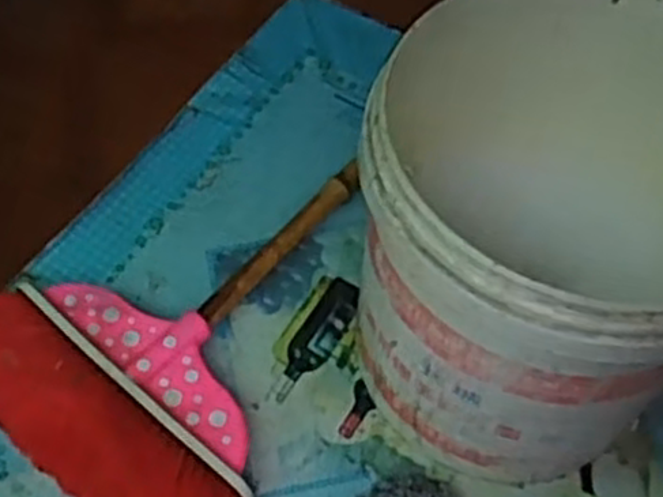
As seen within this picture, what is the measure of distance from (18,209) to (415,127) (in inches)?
50.94

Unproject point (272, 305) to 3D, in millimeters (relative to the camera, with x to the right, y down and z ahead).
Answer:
(-57, 54, 927)

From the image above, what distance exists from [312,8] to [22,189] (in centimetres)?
97.6

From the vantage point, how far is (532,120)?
0.765m

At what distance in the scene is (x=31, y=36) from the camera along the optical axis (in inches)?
74.29

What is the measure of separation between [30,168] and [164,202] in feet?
3.263

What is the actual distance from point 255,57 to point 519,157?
41.1 centimetres

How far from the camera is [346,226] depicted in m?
0.974

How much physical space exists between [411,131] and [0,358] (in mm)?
401

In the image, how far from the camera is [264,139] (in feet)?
3.409

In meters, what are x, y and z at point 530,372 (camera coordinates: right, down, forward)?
(0.135, 0.084, 0.674)

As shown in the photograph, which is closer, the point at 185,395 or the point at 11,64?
the point at 185,395

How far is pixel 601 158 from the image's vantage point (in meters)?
0.764

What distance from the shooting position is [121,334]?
0.865 meters

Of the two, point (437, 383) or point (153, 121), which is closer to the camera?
point (437, 383)

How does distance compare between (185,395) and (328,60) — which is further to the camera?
(328,60)

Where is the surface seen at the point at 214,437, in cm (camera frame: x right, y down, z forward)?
(-9.9, 15.7, 81.4)

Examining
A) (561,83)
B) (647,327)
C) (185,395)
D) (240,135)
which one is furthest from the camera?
(240,135)

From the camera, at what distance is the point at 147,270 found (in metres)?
0.938

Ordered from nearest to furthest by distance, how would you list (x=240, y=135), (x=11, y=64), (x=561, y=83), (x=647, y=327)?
1. (x=647, y=327)
2. (x=561, y=83)
3. (x=240, y=135)
4. (x=11, y=64)

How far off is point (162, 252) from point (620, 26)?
18.81 inches

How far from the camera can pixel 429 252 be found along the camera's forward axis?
0.623 m

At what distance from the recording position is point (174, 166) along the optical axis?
39.54 inches
